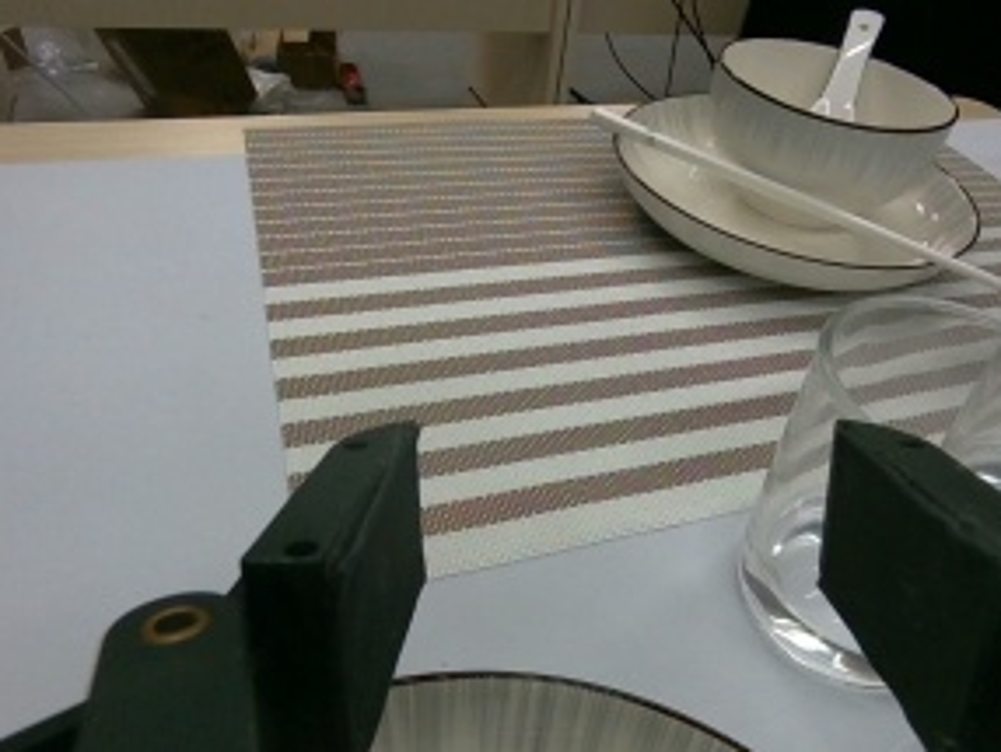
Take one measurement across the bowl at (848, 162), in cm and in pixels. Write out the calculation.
True span ≈ 10.7 cm
Edge pixels: (714, 72), (934, 164)
Span in pixels = √((934 − 714)² + (164 − 72)²) = 238 px
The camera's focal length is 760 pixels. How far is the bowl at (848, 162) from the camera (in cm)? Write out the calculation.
Distance from the camera = focal length × true span / span in pixels = 760 × 10.7 / 238 = 34.2 cm
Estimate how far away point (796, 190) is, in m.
0.343
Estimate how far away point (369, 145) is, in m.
0.403
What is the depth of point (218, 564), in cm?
20.9
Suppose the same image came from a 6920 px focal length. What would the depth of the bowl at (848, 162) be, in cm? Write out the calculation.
Distance from the camera = focal length × true span / span in pixels = 6920 × 10.7 / 238 = 311.1 cm
